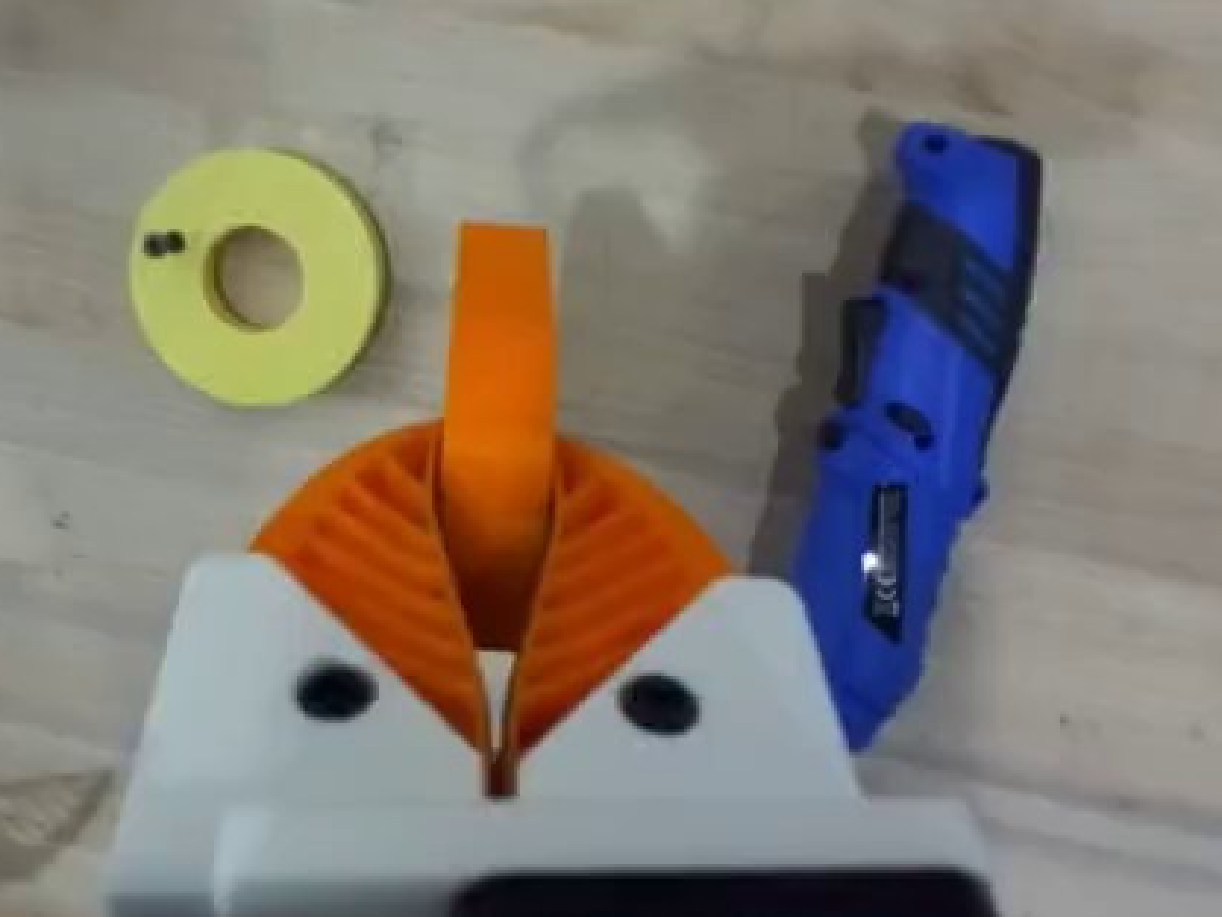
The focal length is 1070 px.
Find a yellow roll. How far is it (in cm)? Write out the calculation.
Location: (245, 186)
Edge pixels: (130, 277), (386, 277)
Size in pixels = 386 − 130 = 256 px
Real size ≈ 9.2 cm
Depth = focal length × real size / size in pixels = 1070 × 9.2 / 256 = 38.5 cm
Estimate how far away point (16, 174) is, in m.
0.398
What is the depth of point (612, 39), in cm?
36.6
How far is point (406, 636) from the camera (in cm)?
15.6
